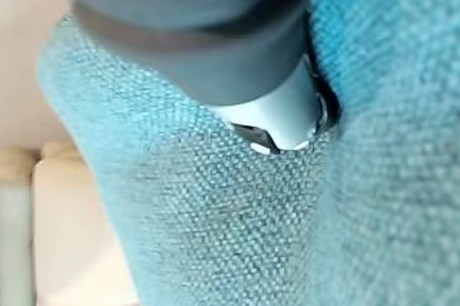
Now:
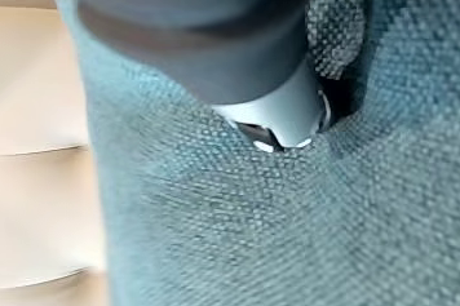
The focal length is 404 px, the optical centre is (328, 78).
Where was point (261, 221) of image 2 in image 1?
out of view
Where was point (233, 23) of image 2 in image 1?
on the gripper
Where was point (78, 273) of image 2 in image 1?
out of view
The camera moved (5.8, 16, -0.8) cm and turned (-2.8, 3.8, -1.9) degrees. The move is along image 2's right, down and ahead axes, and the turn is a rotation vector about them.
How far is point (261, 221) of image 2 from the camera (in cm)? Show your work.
Match in image 1: out of view, so can't triangulate
Depth ≈ 13.2 cm
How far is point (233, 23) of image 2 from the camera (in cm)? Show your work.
Match in image 1: it moves with the camera, so can't triangulate
Depth ≈ 7.2 cm
